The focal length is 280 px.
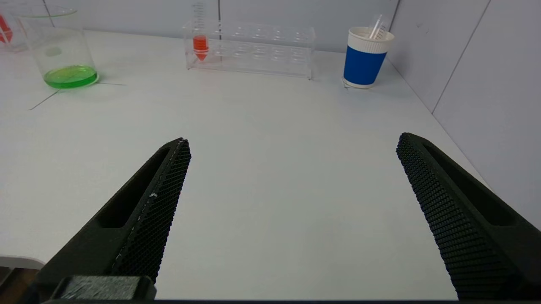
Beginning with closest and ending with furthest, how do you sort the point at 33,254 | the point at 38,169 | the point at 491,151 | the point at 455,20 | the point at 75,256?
the point at 75,256, the point at 33,254, the point at 38,169, the point at 491,151, the point at 455,20

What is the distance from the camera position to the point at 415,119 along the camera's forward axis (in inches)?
17.09

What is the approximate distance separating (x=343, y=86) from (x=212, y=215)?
36.0cm

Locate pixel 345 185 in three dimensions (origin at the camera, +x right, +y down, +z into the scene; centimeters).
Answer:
(8.0, 3.3, 30.6)

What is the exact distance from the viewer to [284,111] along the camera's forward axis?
1.375 ft

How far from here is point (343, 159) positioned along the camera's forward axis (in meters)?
0.34

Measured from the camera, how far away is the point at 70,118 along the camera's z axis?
366 mm

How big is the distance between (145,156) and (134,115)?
9.8 centimetres

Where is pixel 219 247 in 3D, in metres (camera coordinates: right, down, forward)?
(-0.046, 0.078, 0.235)

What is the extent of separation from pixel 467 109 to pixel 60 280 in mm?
447

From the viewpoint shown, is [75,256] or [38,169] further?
[38,169]

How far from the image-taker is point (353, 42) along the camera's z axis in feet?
1.51

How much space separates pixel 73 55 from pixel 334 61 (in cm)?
48.2

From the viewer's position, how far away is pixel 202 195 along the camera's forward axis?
27.9cm

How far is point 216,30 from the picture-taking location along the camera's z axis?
0.64m

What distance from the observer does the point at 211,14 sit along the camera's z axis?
63.3 cm

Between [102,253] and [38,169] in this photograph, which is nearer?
[102,253]

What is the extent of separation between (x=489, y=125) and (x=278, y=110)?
27.0 centimetres

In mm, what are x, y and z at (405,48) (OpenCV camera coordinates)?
(273, -220, 562)

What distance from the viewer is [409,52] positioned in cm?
54.5

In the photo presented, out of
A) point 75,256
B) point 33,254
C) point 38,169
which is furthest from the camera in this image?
point 38,169

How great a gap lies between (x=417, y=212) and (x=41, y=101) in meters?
0.51

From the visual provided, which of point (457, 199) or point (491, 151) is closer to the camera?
point (457, 199)
